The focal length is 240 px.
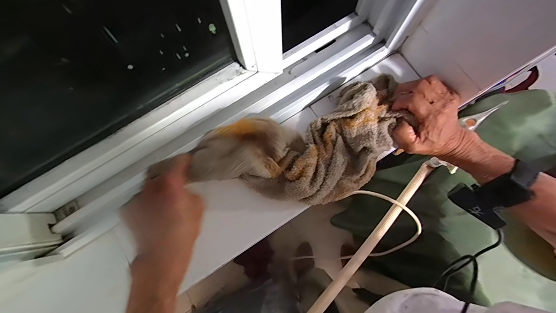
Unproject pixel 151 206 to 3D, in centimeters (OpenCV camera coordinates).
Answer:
(-13.1, 5.2, 24.8)

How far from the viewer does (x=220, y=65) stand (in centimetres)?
30.0

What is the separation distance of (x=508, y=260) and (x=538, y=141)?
23.0 centimetres

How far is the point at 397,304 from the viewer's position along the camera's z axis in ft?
1.149

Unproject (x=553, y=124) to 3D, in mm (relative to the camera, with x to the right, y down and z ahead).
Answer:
(531, -61, 465)

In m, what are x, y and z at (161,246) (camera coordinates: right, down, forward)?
(-0.114, 0.088, 0.233)

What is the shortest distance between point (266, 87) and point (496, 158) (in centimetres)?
32.6

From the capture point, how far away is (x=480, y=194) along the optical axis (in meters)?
0.328

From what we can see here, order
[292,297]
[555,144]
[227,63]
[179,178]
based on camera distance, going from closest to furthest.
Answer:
[179,178], [227,63], [555,144], [292,297]

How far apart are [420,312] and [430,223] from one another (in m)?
0.196

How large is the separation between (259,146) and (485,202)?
0.316 metres

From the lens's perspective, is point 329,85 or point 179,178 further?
point 329,85

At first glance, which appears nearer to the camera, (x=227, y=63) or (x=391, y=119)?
(x=227, y=63)

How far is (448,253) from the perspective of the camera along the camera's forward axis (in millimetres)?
455

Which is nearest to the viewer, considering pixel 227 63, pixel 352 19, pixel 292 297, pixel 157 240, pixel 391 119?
pixel 157 240

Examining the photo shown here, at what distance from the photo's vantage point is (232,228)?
33.6 cm

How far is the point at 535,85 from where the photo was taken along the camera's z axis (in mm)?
883

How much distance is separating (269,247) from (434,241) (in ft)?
2.489

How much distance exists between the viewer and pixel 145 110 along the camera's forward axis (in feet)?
0.940

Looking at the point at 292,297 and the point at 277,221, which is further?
the point at 292,297

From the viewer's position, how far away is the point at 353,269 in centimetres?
40.4

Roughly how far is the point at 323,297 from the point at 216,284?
2.814ft

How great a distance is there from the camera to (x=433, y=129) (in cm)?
30.8
